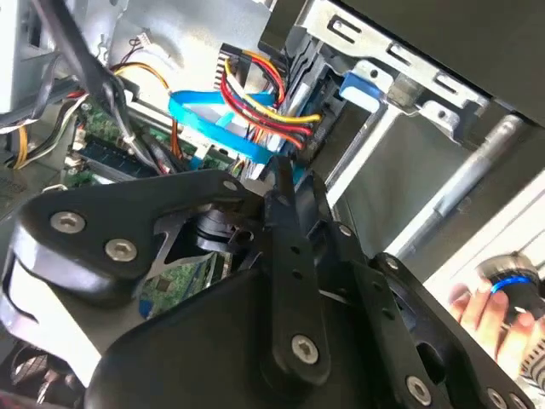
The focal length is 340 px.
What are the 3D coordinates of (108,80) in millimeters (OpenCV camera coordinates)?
(-102, -77, 210)

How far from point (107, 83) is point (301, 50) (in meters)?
0.133

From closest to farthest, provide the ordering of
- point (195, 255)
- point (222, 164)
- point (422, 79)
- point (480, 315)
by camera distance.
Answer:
point (195, 255), point (422, 79), point (222, 164), point (480, 315)

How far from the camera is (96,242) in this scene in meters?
0.067

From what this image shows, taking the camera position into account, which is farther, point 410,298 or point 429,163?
point 429,163

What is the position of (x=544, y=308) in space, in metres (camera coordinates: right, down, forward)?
(0.293, 0.112, 0.358)

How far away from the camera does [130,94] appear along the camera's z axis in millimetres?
297

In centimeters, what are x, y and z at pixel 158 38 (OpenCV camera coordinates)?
(-9.3, -13.6, 27.8)

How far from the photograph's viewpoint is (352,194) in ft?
0.994

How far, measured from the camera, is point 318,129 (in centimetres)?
15.1

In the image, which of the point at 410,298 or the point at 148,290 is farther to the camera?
the point at 148,290

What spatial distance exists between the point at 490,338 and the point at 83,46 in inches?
17.45

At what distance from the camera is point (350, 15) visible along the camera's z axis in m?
0.118

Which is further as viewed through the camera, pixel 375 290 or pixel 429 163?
pixel 429 163

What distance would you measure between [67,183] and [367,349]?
0.342m

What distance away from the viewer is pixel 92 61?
17.7 cm

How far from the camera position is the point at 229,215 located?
106 mm

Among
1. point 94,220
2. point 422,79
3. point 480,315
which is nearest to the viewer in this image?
point 94,220

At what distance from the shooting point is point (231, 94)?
0.525 ft

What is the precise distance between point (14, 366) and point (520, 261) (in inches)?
21.01

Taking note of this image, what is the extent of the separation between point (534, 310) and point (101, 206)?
17.42 inches

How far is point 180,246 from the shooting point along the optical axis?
0.101 m

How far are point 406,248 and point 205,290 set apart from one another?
126mm
